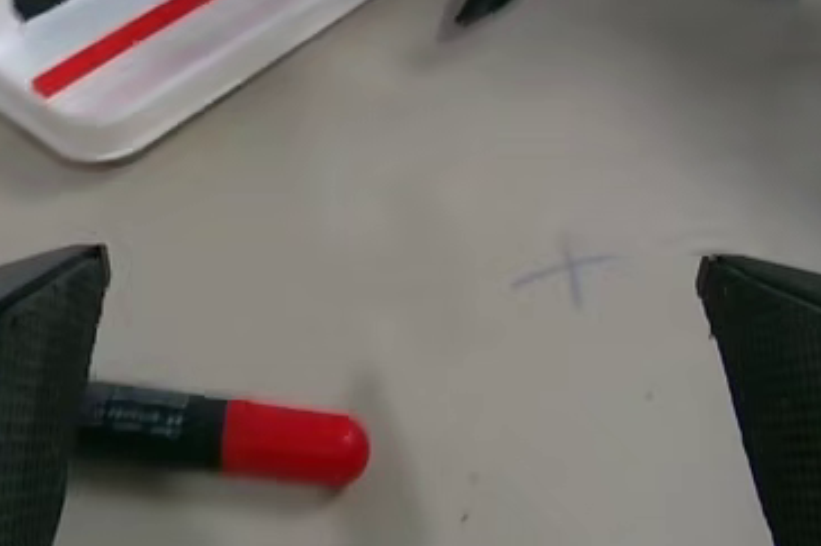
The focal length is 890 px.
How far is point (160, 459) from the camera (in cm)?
20.3
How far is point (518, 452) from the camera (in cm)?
20.8
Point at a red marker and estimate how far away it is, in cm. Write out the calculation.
Location: (156, 428)
Opposite edges: (220, 469), (228, 398)
Span in pixels = sqrt((228 - 220)^2 + (469 - 398)^2) = 71 px
Actual span: about 1.6 cm
Distance from the camera = focal length * actual span / span in pixels = 890 * 1.6 / 71 = 20.1 cm
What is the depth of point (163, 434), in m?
0.20
